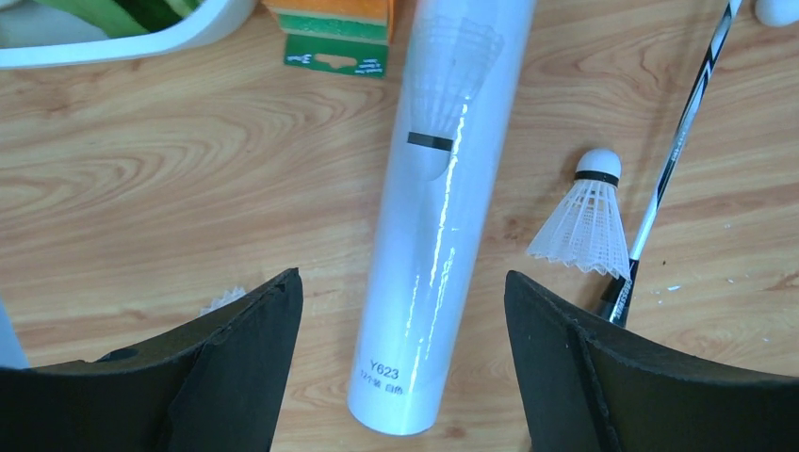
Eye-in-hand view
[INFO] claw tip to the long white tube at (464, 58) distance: 0.122 metres.
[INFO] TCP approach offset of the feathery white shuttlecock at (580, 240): 0.063 metres.
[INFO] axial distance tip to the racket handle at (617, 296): 0.055 metres.
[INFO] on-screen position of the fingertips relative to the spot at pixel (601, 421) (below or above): Above.
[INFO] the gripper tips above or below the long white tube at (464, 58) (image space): Below.
